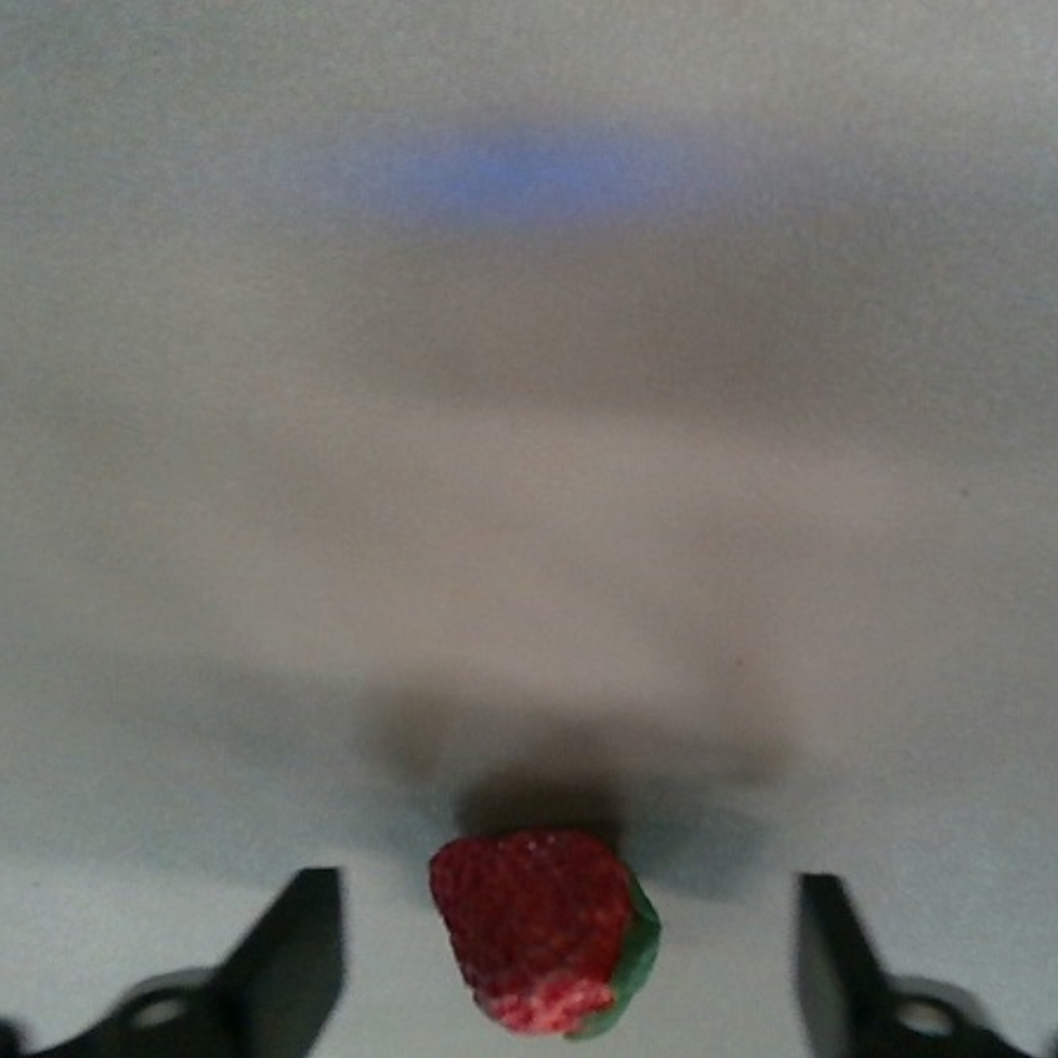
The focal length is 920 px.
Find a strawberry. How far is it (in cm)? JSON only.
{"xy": [553, 926], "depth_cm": 13.9}
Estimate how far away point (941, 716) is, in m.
0.146
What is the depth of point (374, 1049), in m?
0.192
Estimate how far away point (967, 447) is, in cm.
12.3
